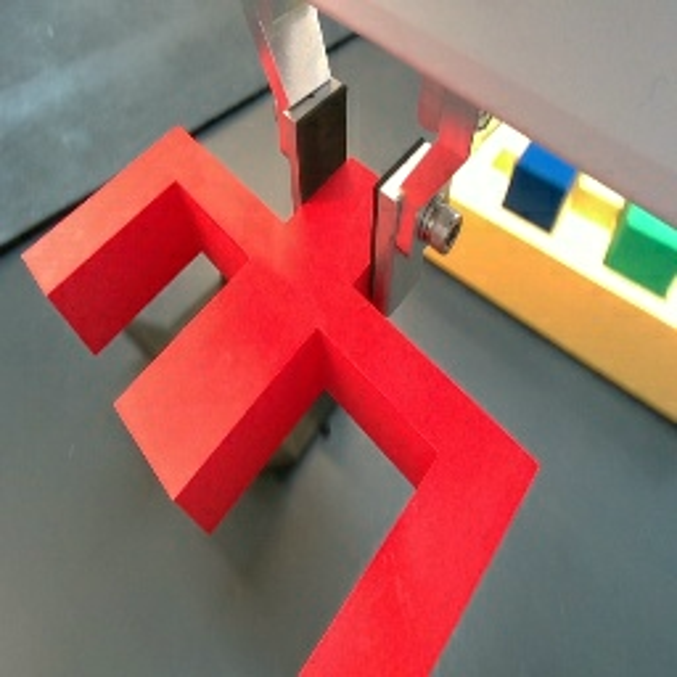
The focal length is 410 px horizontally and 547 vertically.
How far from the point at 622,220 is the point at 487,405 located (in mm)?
127

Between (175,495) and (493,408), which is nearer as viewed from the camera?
(175,495)

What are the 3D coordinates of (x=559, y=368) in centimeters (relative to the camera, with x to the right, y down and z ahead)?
(16.6, 1.7, 29.8)

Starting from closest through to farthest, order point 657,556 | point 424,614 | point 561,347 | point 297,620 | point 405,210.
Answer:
point 424,614 < point 405,210 < point 297,620 < point 657,556 < point 561,347

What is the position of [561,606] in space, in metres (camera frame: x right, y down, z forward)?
(0.122, 0.107, 0.216)

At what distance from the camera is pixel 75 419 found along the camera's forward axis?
256 mm

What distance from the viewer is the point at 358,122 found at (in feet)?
1.500

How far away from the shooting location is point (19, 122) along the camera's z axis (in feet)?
1.089

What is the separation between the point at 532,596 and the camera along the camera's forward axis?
0.716 feet

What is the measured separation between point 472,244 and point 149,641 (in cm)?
27.9

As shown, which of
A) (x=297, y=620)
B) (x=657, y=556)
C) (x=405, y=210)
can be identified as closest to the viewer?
(x=405, y=210)

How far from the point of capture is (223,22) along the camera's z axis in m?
0.450

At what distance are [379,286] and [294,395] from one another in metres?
0.041

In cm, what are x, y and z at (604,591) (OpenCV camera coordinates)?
(14.8, 10.3, 22.1)

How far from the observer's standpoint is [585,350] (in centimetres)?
29.2

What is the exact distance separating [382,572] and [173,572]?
15.8cm

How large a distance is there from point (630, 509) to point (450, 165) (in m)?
0.228

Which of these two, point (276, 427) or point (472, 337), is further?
point (472, 337)

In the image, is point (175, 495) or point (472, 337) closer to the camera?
point (175, 495)

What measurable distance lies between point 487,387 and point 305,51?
0.215m

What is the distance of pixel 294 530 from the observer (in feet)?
0.754

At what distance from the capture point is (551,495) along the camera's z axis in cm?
24.8

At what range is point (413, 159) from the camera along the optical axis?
0.395 ft
